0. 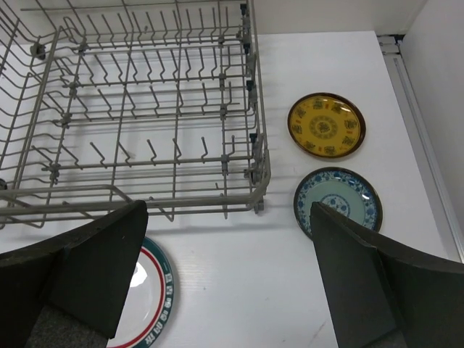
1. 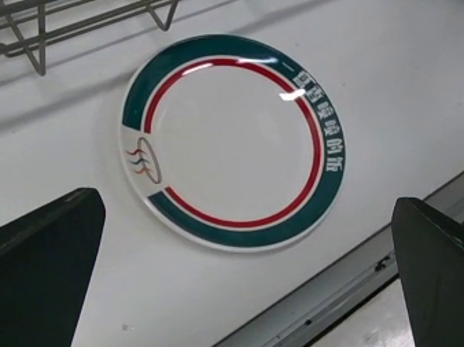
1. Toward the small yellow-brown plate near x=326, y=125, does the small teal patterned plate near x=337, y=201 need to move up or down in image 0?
up
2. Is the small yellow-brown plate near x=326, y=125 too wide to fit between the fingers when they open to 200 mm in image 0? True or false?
False
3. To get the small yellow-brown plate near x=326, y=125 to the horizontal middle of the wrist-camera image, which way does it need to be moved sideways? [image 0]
left
